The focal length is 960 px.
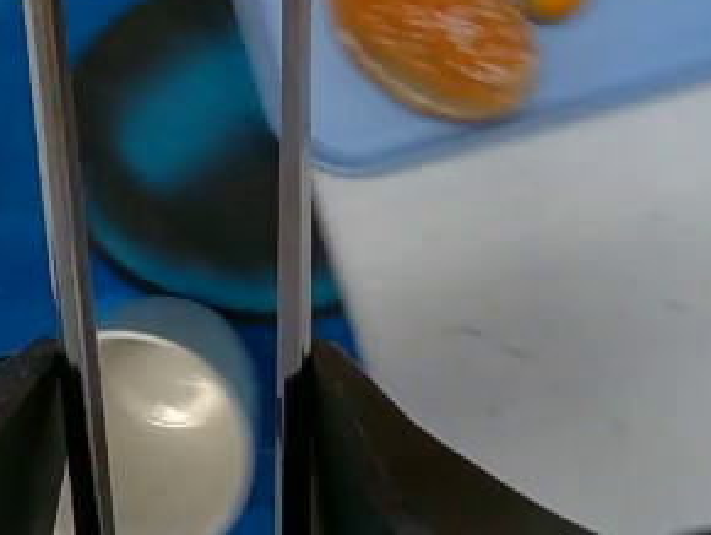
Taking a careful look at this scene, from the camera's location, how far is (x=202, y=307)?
1.297 ft

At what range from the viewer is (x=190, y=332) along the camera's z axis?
1.104ft

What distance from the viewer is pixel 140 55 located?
381 millimetres

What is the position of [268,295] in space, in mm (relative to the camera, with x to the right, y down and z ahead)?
(-37, 12, 399)

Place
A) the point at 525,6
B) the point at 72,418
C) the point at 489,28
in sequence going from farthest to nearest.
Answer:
the point at 525,6 → the point at 489,28 → the point at 72,418

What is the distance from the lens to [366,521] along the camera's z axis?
8.6 centimetres

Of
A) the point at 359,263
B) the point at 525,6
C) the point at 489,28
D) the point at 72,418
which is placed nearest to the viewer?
the point at 72,418

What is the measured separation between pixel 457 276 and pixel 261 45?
0.123 metres

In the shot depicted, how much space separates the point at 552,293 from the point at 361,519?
325 millimetres

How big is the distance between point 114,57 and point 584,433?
0.248m

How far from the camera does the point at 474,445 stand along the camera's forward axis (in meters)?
0.416

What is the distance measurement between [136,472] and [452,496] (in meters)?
0.281

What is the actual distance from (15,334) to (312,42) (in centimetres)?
17.6

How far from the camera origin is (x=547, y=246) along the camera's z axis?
401 mm

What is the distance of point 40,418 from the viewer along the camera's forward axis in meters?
0.121

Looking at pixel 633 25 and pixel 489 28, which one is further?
pixel 633 25

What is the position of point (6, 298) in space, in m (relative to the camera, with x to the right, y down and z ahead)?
(-0.150, 0.013, 0.398)

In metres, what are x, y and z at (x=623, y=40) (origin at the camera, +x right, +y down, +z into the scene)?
(0.102, -0.087, 0.384)

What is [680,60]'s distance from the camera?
0.385m

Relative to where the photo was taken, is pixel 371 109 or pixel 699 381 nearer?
pixel 371 109

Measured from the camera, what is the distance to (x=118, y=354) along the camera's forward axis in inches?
12.22

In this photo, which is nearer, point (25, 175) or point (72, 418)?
point (72, 418)

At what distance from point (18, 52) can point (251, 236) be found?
0.402 feet
